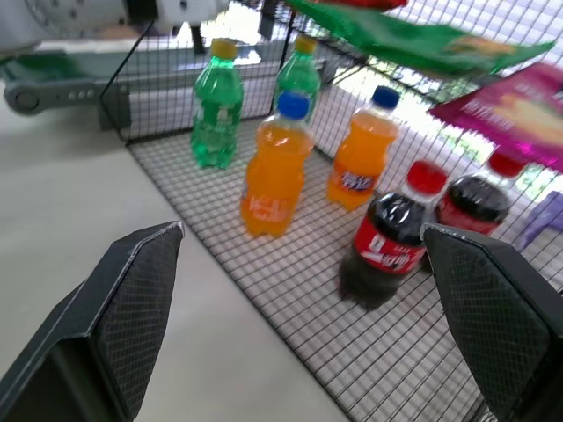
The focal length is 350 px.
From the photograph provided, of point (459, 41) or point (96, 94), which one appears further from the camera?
point (96, 94)

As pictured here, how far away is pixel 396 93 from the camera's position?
1.164 feet

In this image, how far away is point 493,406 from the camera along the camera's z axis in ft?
0.23

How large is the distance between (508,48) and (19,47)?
38.8 centimetres

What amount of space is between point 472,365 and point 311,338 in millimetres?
247

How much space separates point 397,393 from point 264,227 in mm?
196

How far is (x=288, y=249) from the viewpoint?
0.39m

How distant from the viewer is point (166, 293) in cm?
8.7

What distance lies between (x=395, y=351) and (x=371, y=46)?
260 mm

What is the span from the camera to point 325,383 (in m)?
0.28

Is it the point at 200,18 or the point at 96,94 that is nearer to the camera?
the point at 200,18

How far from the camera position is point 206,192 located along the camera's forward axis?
42.7 centimetres

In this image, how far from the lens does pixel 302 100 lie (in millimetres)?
303

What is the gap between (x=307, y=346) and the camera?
0.996 feet

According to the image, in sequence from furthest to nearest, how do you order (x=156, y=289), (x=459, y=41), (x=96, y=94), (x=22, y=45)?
(x=96, y=94) > (x=459, y=41) > (x=22, y=45) > (x=156, y=289)

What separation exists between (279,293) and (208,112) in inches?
8.71

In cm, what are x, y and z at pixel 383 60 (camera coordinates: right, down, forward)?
(7.3, -10.2, 23.2)

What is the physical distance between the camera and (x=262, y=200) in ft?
1.14

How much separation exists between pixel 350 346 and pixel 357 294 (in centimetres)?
4.8

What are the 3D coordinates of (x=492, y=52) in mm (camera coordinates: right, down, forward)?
(171, -126, 270)

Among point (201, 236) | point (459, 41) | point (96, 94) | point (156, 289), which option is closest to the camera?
point (156, 289)

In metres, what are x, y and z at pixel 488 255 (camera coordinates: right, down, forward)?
(0.045, 0.009, 0.072)

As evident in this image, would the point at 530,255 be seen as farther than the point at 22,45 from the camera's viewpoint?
Yes
